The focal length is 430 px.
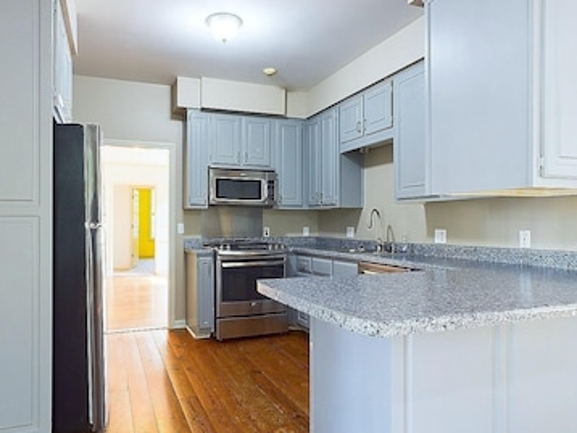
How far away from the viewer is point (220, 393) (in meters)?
2.87

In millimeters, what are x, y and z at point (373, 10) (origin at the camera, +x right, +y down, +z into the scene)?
(597, -1483, 3206)

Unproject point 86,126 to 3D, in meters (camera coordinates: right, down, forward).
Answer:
(-1.12, -0.49, 2.32)

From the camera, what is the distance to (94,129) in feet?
7.74

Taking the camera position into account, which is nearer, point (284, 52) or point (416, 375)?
point (416, 375)

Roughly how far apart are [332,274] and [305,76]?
213 centimetres

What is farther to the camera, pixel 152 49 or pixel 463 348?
pixel 152 49

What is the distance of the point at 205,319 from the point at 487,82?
330cm

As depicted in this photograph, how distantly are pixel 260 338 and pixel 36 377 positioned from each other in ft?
8.31

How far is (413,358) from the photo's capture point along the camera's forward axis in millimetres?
1474

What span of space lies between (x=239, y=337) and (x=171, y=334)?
0.77 m

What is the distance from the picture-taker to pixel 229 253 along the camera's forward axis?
13.8ft

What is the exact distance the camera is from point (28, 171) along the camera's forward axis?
2.03m

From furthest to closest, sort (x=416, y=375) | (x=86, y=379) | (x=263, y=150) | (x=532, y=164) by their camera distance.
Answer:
(x=263, y=150), (x=86, y=379), (x=532, y=164), (x=416, y=375)

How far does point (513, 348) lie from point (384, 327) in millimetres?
839

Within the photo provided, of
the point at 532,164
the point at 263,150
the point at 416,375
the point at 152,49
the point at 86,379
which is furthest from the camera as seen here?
the point at 263,150

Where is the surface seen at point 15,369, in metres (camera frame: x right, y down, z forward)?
(-1.32, 0.74, 1.97)

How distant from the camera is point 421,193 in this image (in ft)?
10.8

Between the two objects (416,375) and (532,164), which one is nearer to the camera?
(416,375)

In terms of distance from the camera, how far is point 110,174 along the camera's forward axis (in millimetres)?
8943

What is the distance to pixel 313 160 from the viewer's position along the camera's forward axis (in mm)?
4944

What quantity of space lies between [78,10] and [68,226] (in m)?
1.75

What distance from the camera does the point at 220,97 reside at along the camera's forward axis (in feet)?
15.0
